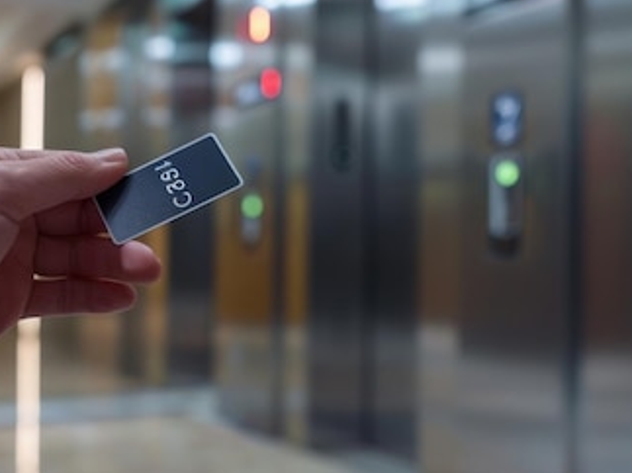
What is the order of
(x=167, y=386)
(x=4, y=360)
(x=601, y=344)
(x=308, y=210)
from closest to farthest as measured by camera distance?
(x=601, y=344)
(x=308, y=210)
(x=167, y=386)
(x=4, y=360)

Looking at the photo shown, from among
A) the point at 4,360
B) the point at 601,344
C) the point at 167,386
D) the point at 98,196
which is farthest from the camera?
the point at 4,360

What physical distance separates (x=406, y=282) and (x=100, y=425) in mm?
1879

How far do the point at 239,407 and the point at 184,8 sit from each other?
2759 millimetres

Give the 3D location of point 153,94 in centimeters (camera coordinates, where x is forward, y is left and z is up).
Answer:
(594, 119, 104)

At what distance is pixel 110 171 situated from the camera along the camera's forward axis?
757mm

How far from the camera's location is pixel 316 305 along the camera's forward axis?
4.06 metres

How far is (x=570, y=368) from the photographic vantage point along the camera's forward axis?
2.59 m

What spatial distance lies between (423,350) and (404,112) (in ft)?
4.13

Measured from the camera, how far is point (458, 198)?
3095 mm

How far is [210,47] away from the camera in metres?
5.69

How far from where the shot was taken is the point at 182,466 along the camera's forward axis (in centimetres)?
359

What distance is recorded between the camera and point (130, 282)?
98cm

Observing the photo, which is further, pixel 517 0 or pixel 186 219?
pixel 186 219

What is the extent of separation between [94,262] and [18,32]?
732 centimetres

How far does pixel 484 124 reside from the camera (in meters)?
2.92

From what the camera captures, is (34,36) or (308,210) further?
(34,36)

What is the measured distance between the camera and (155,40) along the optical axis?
5.94 m

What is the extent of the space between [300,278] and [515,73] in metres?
1.70

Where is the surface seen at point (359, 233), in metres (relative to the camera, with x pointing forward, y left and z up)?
(4.08, -0.20, 0.01)

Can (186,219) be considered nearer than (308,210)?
No

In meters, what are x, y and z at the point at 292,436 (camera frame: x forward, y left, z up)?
(4.12, 0.12, -1.02)

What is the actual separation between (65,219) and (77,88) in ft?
21.6
